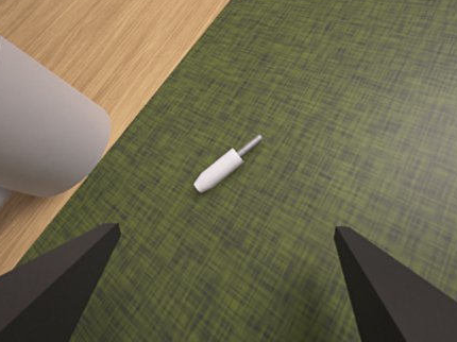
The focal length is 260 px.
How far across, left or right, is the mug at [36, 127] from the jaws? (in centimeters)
11.4 cm to the left
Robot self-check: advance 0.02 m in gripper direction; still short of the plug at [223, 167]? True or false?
true
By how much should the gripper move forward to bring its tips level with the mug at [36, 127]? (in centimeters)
about 5.9 cm
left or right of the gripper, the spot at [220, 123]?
left
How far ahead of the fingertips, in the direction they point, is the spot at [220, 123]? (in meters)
about 0.086 m
